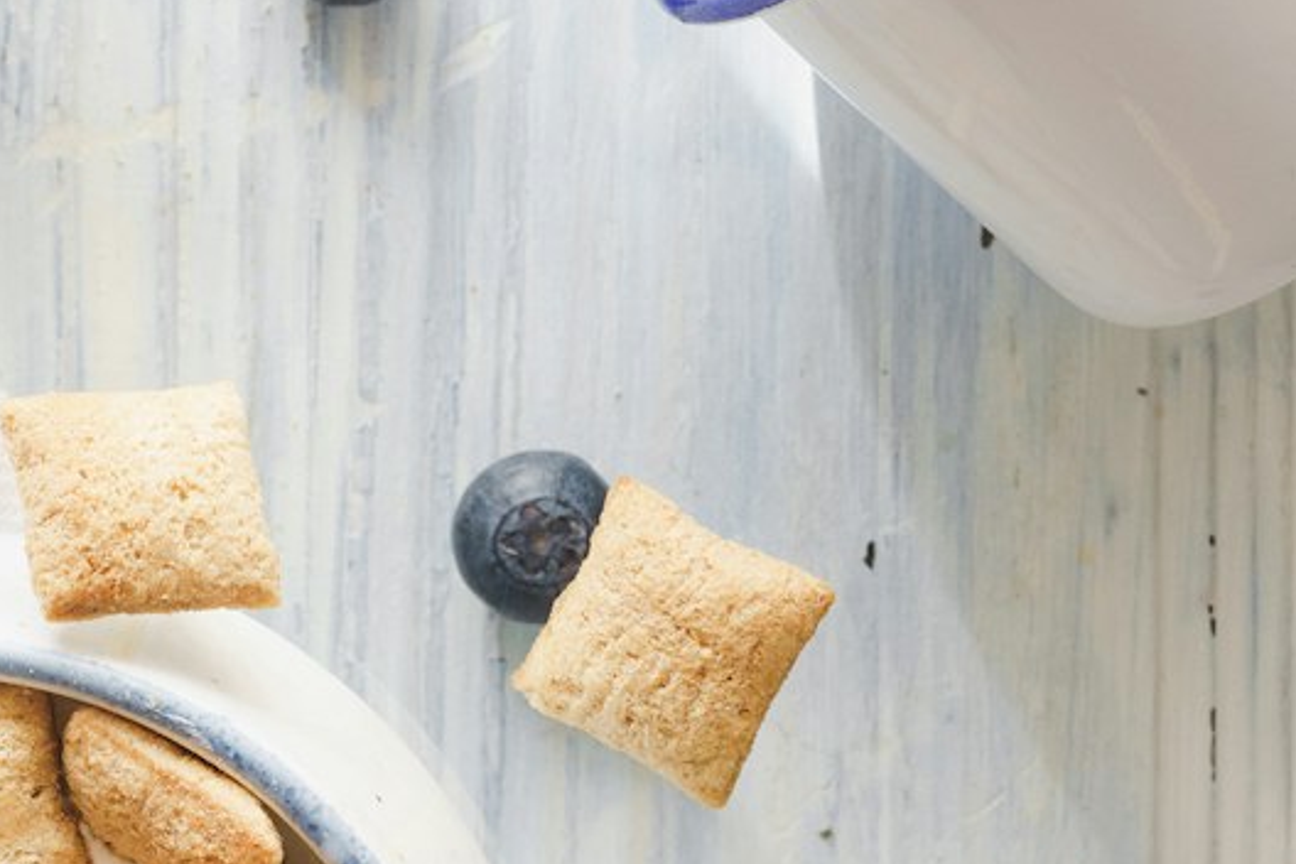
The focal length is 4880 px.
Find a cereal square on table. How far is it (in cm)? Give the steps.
Pixel: (671, 644)
Endpoints: (661, 771), (678, 506)
Apparent size = sqrt((678 - 661)^2 + (771 - 506)^2) = 266 px
True size ≈ 2.6 cm
Distance from the camera = focal length * true size / apparent size = 4880 * 2.6 / 266 = 47.7 cm
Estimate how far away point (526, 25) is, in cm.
50.7
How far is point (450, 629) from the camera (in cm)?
50.4
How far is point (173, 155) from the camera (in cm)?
50.5
